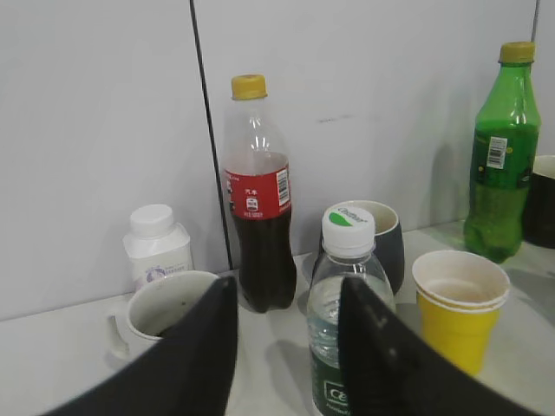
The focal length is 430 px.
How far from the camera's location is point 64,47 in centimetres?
38.9

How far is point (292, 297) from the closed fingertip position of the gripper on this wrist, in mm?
337

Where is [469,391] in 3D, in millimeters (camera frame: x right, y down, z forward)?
(30, 31, 68)

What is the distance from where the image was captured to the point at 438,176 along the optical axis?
1.822 ft

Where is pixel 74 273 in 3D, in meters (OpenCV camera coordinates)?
(-0.222, 0.088, 0.470)

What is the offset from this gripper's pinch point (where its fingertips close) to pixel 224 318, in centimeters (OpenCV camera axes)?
(-1.4, -0.3, -2.4)

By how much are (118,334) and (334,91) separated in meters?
0.323

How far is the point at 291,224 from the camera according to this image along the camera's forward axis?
0.525 meters

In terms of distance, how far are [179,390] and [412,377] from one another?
38 millimetres

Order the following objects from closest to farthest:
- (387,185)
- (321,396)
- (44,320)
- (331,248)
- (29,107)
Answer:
(331,248) < (321,396) < (29,107) < (44,320) < (387,185)

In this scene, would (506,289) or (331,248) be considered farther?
(506,289)

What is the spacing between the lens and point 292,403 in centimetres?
34.1

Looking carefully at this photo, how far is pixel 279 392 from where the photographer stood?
1.153ft

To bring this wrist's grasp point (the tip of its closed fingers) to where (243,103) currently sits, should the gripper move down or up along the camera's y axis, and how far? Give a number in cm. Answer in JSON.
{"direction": "up", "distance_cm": 11.1}

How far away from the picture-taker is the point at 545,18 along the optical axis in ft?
1.660

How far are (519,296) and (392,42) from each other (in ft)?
0.970

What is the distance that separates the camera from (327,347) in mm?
272

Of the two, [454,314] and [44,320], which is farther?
[44,320]

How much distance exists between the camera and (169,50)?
0.414m

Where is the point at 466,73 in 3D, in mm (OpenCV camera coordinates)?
(222, -141, 507)

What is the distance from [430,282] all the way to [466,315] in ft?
0.186

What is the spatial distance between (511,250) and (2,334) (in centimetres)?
55.4

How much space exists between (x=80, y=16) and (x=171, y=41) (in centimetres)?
8.0

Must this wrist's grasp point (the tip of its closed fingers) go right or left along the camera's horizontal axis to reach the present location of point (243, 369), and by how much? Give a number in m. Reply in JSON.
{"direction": "left", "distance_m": 0.032}

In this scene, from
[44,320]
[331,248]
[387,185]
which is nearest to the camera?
[331,248]

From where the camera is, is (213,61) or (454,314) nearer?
(454,314)

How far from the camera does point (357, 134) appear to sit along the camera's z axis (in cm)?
50.0
